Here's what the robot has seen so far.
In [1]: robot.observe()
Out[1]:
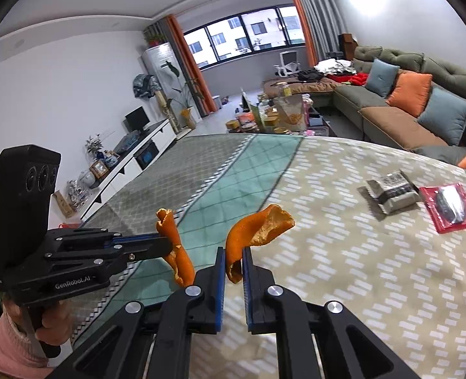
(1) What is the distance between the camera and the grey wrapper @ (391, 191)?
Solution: ~5.8 in
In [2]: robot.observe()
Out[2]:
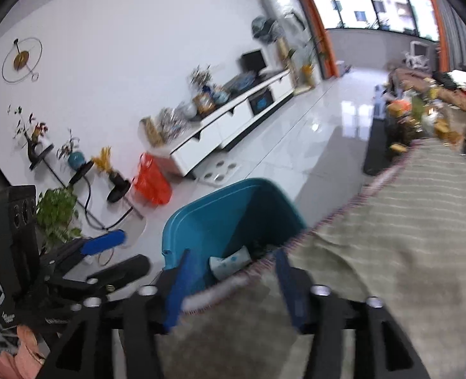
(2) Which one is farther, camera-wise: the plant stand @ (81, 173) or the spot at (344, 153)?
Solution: the spot at (344, 153)
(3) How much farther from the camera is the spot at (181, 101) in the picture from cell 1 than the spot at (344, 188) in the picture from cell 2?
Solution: 78.7 in
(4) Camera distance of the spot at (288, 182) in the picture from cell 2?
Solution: ~49.4 in
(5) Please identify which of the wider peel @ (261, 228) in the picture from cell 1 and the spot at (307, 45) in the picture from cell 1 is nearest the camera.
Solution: the wider peel @ (261, 228) in the picture from cell 1
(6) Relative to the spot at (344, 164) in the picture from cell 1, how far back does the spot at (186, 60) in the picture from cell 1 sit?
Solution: ~106.2 in
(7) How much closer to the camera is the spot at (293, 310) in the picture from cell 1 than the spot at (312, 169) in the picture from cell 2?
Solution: 47.2 in
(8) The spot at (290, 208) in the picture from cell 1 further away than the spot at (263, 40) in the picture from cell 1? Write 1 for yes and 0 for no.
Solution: 0
